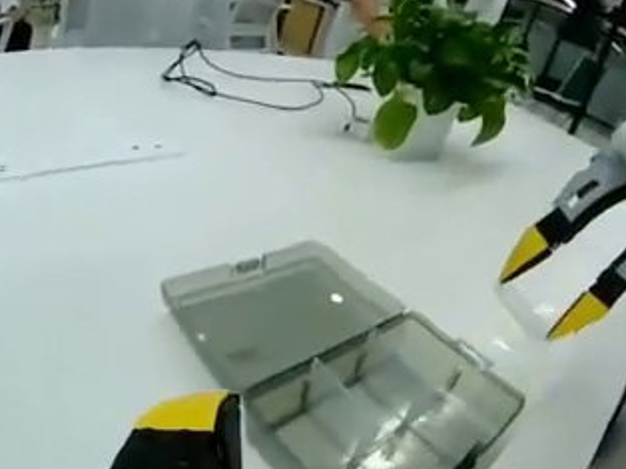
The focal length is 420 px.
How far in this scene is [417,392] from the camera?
0.305 metres

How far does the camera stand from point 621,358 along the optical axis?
1.217ft

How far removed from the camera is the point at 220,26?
1148 millimetres

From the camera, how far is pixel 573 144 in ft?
4.481

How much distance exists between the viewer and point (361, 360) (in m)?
0.303

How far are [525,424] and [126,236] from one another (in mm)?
393

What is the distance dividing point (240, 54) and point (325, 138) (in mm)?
564

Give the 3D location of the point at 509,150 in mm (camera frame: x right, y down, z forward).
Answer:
(500, -219, 984)

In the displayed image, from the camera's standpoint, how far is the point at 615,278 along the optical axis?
217 millimetres

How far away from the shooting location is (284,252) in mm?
373

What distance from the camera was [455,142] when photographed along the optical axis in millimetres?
900

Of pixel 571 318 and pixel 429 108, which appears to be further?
pixel 429 108

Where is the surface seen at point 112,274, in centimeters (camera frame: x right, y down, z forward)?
(-18.0, 3.6, 34.0)

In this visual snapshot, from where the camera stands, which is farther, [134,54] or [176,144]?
[134,54]

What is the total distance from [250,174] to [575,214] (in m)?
0.400

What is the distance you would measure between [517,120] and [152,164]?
134.3 centimetres

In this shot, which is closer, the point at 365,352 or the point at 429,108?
the point at 365,352

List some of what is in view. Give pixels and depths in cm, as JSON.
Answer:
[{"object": "box", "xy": [455, 426], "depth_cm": 28.0}]
